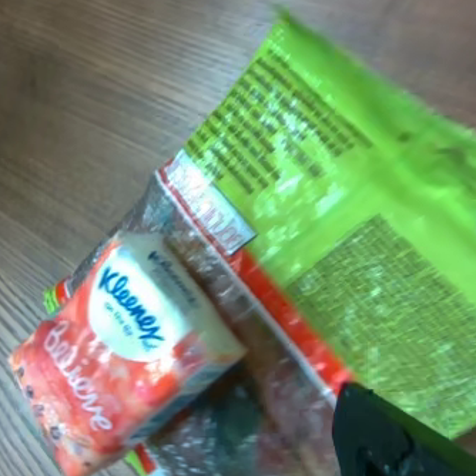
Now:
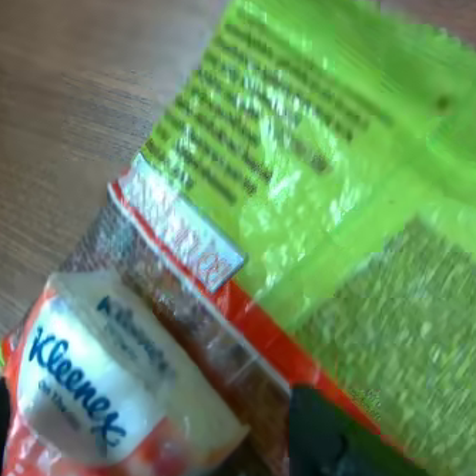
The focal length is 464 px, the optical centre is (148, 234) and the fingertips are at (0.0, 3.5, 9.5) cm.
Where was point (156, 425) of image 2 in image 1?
[185, 335]
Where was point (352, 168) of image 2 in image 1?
[338, 176]
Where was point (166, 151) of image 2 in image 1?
[203, 150]
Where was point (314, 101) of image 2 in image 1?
[316, 125]
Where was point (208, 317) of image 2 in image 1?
[224, 273]
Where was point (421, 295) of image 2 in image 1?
[376, 268]
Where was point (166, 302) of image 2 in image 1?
[194, 261]
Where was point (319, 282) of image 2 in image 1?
[306, 254]
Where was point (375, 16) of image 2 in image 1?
[363, 71]
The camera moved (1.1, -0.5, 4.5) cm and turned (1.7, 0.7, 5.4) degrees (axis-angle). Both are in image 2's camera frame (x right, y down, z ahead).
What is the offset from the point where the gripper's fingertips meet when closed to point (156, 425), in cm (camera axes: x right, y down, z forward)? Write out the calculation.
Match in image 1: (185, 335)
Lens distortion: small
Without the rotation = (185, 335) rotated by (-1.7, -0.7, -5.4) degrees = (190, 346)
Parallax in y = 346 - 425 = -79 px
Pixels from centre = 346 - 234 = 112 px
Depth = (focal length * move down - pixels from centre * move ahead) / parallax = (464 * (-0.5) - 112 * 4.5) / (-79) = (-232 - 504) / (-79) = -736 / (-79) = 9.3 cm
Right of the camera = (x - centre x) * depth / focal length = (156 - 148) * 9.3 / 464 = 0.2 cm
Down from the camera = (y - centre y) * depth / focal length = (425 - 234) * 9.3 / 464 = 3.8 cm
Offset = (right, down, depth) - fingertips = (0.2, 3.8, 9.3) - (0.0, 3.5, 9.5) = (0.2, 0.3, -0.2) cm
Would closing now pinch that exact spot? yes
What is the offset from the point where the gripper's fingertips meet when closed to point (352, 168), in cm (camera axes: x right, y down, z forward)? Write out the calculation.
Match in image 1: (338, 176)
Lens distortion: small
Without the rotation = (338, 176) rotated by (-1.7, -0.7, -5.4) degrees = (325, 173)
Parallax in x = 325 - 352 = -27 px
Pixels from centre = 325 - 148 = 177 px
Depth = (focal length * move right - pixels from centre * move ahead) / parallax = (464 * 1.1 - 177 * 4.5) / (-27) = (510.4 - 796.5) / (-27) = -286.1 / (-27) = 10.6 cm
Right of the camera = (x - centre x) * depth / focal length = (352 - 148) * 10.6 / 464 = 4.7 cm
Down from the camera = (y - centre y) * depth / focal length = (168 - 234) * 10.6 / 464 = -1.5 cm
Offset = (right, down, depth) - fingertips = (4.7, -1.5, 10.6) - (0.0, 3.5, 9.5) = (4.7, -5.0, 1.1) cm
Would closing now pinch that exact spot? no
